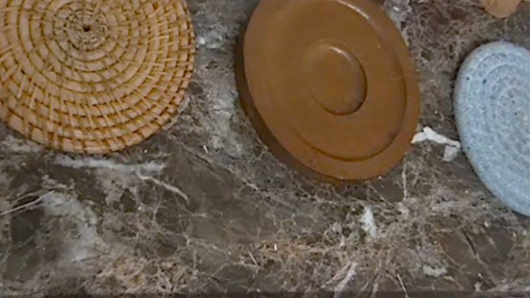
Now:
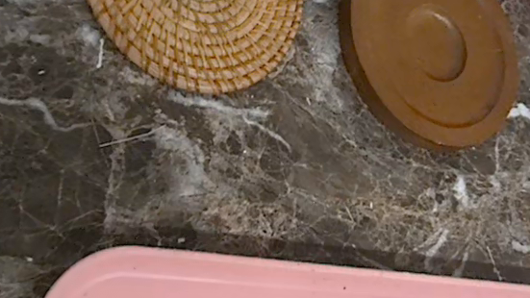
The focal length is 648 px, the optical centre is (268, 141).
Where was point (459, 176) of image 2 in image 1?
[366, 207]
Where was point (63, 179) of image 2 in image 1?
out of view
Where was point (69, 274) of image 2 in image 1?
out of view
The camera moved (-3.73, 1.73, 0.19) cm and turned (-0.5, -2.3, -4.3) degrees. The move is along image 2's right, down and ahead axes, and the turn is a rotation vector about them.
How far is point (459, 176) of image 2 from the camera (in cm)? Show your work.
In image 1: (366, 207)
Lens distortion: small
Without the rotation = (366, 207) rotated by (0.5, 2.3, 4.3) degrees = (388, 210)
Shift in x = 388 - 459 = -71 px
Pixels from centre = 388 - 268 = 120 px
Depth = (focal length × move right - pixels from centre × move ahead) / shift = (648 × (-3.73) - 120 × 0.19) / (-71) = (-2417.04 - 22.8) / (-71) = -2439.84 / (-71) = 34.4 cm
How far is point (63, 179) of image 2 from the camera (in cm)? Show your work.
In image 1: out of view, so can't triangulate
Depth ≈ 25.1 cm
